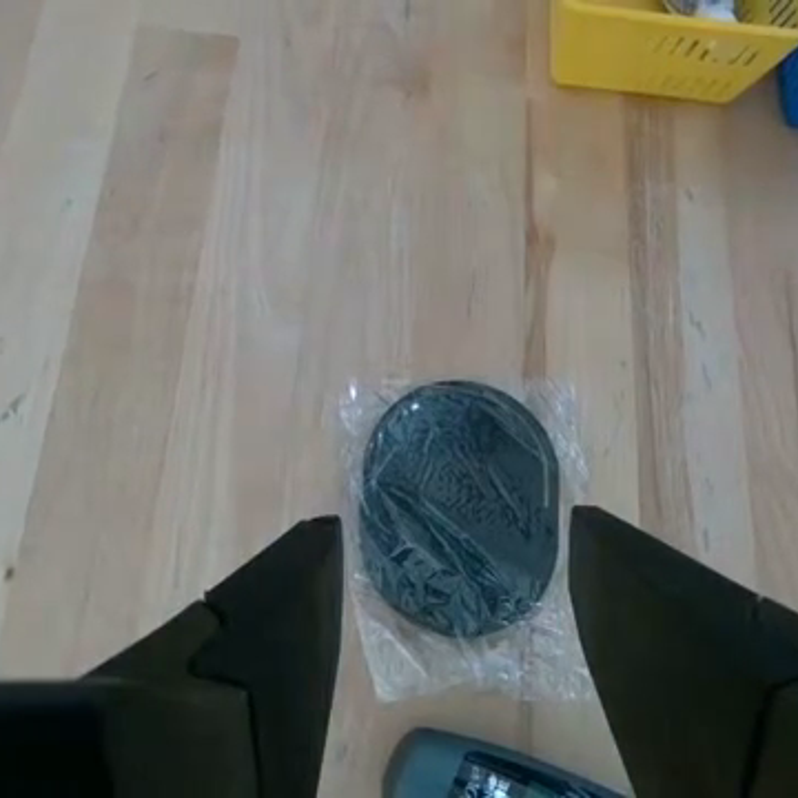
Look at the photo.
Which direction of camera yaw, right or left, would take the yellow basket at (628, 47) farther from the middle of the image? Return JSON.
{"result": "left"}
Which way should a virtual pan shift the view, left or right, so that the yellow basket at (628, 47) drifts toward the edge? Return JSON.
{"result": "left"}
